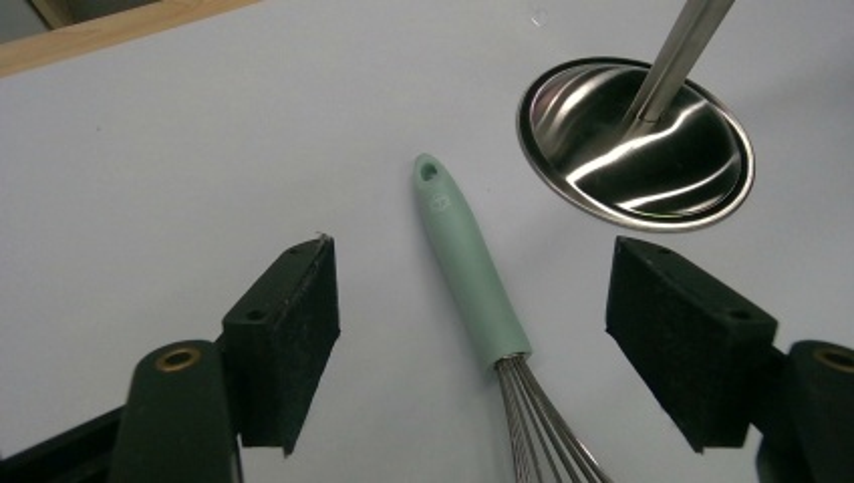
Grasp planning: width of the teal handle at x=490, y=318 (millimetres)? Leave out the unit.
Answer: 22
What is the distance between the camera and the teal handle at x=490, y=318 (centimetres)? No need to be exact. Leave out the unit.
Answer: 18
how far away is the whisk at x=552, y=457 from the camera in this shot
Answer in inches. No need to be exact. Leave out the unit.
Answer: 7
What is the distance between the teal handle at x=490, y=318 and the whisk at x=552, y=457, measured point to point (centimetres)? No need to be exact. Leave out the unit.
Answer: 6
